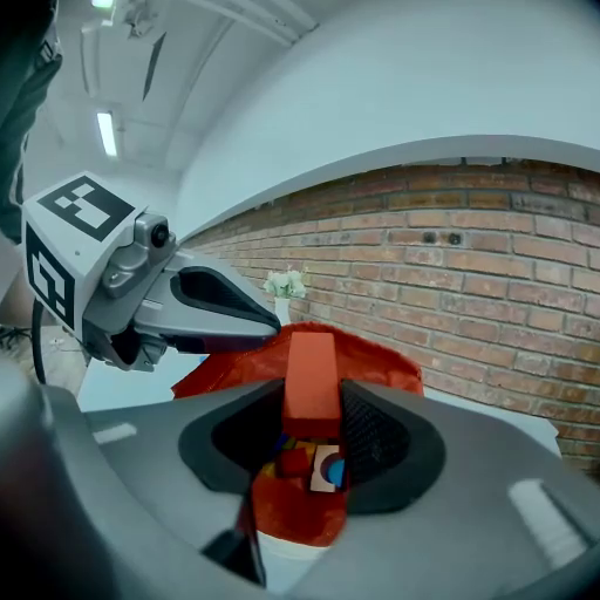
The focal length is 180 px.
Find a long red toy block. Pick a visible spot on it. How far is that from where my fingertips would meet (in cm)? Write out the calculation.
Where the fingertips would meet: at (304, 381), depth ≈ 10.7 cm
Long red toy block: at (309, 365), depth ≈ 10.2 cm
Forward = object depth − fingertip depth = 10.2 − 10.7 = -0.5 cm
Right of the fingertips ≈ 0.4 cm
Down from the fingertips ≈ -1.3 cm
Distance = √(forward² + right² + down²) = √((-0.5)² + 0.4² + (-1.3)²) = 1.4 cm
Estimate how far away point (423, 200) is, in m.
0.441
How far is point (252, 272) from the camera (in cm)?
107.2
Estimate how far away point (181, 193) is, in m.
2.499
